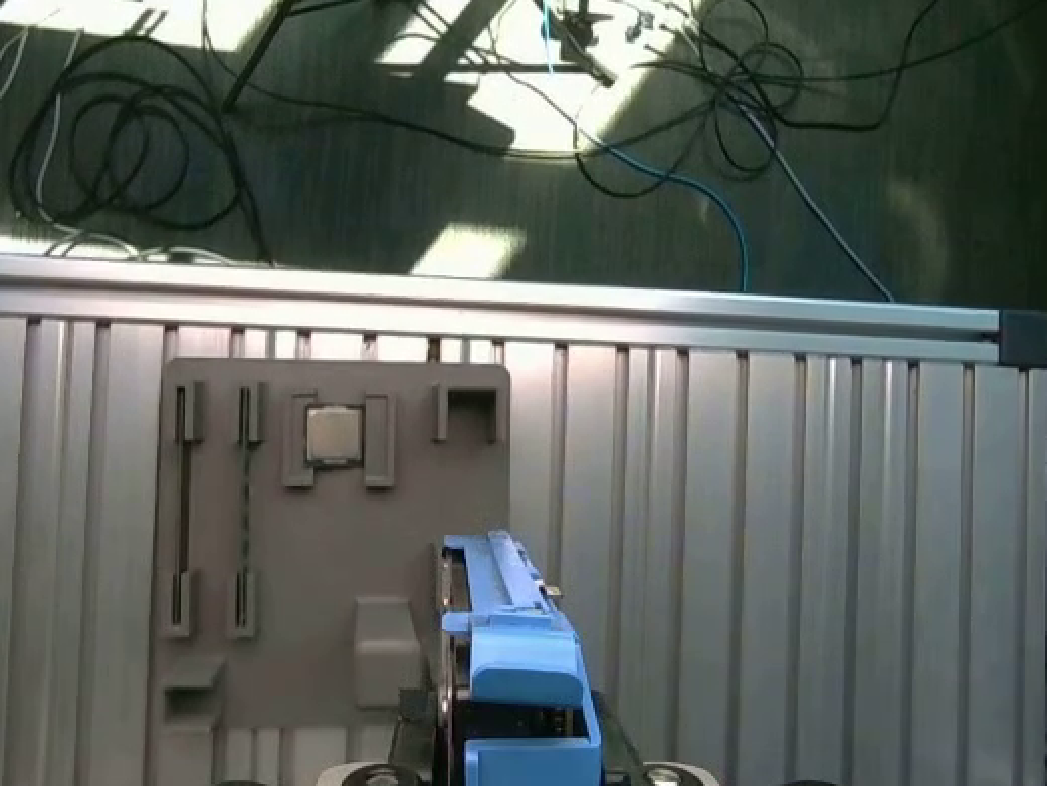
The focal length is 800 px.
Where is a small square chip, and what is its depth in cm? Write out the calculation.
Location: (332, 437)
Endpoints: (333, 407), (333, 465)
Apparent size = 465 - 407 = 58 px
Actual size: about 3.4 cm
Distance = focal length * actual size / apparent size = 800 * 3.4 / 58 = 46.9 cm
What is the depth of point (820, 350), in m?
0.52
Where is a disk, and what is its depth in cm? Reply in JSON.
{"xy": [507, 654], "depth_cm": 12.3}
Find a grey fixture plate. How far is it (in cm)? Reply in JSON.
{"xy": [224, 529], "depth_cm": 46.8}
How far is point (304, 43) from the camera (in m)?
1.33
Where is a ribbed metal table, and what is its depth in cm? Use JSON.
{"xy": [784, 529], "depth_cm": 51.5}
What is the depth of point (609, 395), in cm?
50.7
